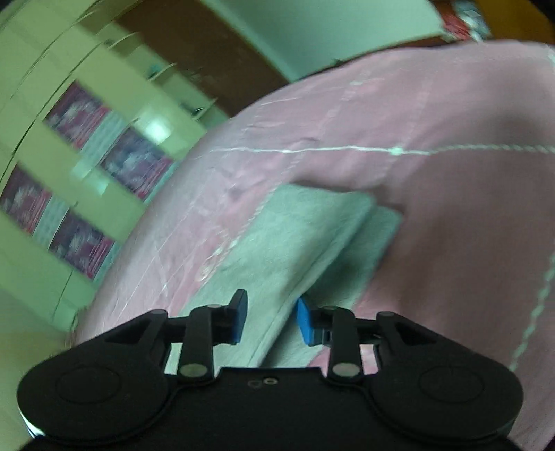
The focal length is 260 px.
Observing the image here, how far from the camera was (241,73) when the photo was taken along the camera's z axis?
2.258 m

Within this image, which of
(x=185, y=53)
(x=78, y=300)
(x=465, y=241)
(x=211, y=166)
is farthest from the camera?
(x=185, y=53)

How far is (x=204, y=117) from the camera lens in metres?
1.988

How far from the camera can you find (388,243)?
0.173 metres

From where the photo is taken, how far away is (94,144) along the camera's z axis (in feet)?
4.812

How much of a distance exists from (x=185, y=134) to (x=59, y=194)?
109.2cm

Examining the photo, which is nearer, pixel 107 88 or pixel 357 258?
pixel 357 258

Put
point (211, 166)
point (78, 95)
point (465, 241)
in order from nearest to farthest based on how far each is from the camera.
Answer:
point (465, 241)
point (211, 166)
point (78, 95)

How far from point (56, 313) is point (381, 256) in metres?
2.428

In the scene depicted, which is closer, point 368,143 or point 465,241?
point 465,241

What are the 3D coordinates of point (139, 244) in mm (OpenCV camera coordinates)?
(-470, 22, 830)

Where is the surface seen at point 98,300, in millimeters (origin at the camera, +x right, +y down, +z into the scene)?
(-814, 293, 984)

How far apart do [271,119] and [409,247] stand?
0.428 meters

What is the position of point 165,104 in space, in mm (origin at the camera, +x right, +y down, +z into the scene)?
(-805, -1004, 1639)

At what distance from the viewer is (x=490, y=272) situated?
10.9 centimetres

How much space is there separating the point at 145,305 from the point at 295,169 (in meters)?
0.377

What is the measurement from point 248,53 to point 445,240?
287.7 cm

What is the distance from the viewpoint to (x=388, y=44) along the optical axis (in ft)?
4.777

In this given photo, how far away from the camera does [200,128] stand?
182.0 cm

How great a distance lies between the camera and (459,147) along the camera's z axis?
0.165 metres

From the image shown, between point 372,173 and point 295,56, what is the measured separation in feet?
8.768

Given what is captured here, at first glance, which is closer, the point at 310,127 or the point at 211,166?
the point at 310,127

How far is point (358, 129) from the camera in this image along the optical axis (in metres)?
0.273
